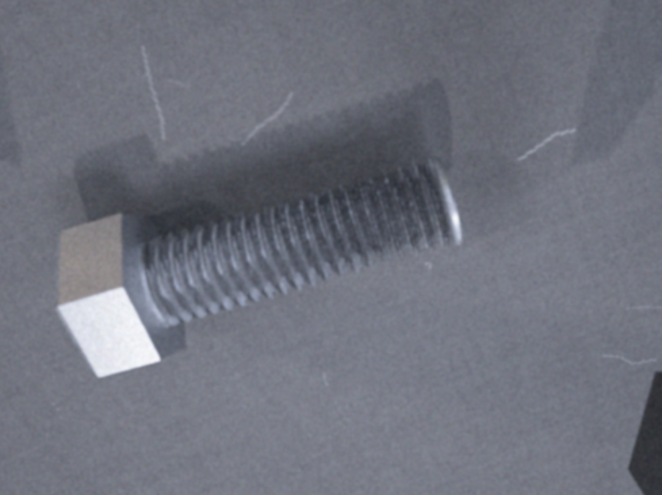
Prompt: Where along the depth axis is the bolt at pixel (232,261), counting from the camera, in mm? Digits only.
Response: 109

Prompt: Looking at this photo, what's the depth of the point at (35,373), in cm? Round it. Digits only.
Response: 14

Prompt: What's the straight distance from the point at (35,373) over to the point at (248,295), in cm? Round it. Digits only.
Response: 6

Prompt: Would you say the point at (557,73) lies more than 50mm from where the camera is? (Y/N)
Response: Y

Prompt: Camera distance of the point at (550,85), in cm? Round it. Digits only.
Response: 12

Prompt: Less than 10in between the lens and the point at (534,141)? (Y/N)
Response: Y

